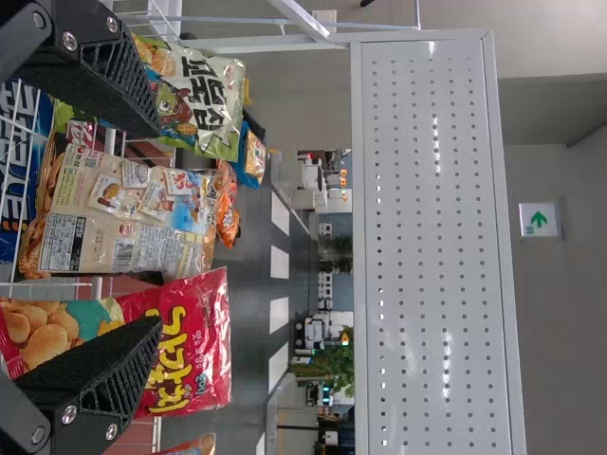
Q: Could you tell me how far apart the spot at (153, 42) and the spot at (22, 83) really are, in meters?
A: The distance is about 0.161 meters.
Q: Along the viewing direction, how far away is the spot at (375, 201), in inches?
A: 18.8 inches or so.
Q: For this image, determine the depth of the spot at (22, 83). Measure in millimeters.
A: Roughly 428 millimeters from the viewpoint.
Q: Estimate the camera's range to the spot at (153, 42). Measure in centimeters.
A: The camera is 48.9 centimeters from the spot at (153, 42).
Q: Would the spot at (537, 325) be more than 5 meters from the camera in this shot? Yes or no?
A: No
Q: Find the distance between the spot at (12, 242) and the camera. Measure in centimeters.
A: Estimated at 43.4 centimeters.
